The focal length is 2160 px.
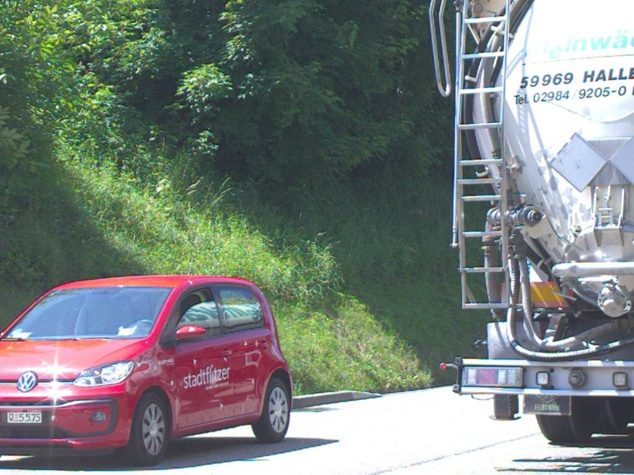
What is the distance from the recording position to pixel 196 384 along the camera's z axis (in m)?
16.9

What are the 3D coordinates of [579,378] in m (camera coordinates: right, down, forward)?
(1.83, 0.97, 15.06)

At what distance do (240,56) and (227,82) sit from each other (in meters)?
1.71

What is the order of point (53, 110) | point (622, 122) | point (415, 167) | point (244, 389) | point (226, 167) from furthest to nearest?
point (415, 167)
point (226, 167)
point (53, 110)
point (244, 389)
point (622, 122)

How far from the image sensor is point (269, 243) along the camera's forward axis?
29.9 m

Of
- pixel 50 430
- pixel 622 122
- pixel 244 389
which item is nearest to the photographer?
pixel 622 122

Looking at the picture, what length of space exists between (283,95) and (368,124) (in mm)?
1998

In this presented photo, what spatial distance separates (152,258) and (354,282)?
4647 mm

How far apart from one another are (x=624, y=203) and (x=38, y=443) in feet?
16.2

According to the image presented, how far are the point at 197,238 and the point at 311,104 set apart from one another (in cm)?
352

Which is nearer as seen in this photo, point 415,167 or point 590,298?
point 590,298

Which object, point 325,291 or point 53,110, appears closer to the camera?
point 53,110

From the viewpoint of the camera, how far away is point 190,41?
111 feet

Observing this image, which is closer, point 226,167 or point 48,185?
point 48,185

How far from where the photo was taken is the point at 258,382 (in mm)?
17971

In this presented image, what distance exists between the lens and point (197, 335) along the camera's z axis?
1716 centimetres

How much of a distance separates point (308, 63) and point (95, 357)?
17.1 meters

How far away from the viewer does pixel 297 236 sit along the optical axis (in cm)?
3077

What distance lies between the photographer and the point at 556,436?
1752 cm

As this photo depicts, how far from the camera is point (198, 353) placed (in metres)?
17.2

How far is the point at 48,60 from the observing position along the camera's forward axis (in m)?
23.5

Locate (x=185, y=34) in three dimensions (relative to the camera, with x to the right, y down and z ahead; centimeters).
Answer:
(-193, -294, 3152)

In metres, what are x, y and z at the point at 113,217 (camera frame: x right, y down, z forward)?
(-2.61, -0.25, 27.63)
